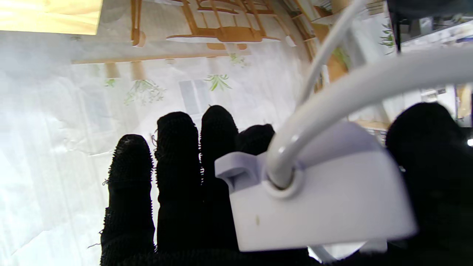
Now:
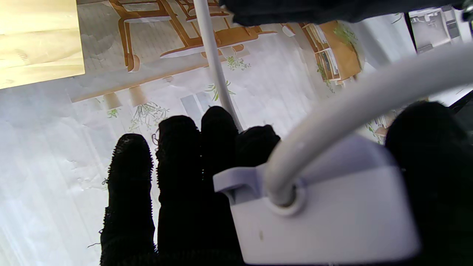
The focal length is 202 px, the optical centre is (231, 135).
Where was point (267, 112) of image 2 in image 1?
[258, 112]
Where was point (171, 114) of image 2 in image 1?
[167, 95]
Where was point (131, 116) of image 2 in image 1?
[128, 89]
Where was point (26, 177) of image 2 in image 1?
[12, 128]
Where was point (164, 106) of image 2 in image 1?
[161, 86]
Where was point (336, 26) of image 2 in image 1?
[335, 47]
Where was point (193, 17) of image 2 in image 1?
[205, 8]
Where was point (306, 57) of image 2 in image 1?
[303, 68]
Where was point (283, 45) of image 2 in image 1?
[284, 53]
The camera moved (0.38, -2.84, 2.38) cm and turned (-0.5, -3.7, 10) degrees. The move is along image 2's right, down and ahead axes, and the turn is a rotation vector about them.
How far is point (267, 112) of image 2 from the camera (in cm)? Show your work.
Match in image 1: (258, 112)
Lens distortion: small
With the camera's turn undone = (258, 112) rotated by (0.5, 3.7, -10) degrees = (267, 104)
Parallax in y = 104 − 112 = -8 px, too small to triangulate
Estimated depth ≈ 61.5 cm
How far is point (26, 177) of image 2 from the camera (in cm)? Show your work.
Match in image 1: (12, 128)
Lens distortion: too large to triangulate
Estimated depth ≈ 40.0 cm
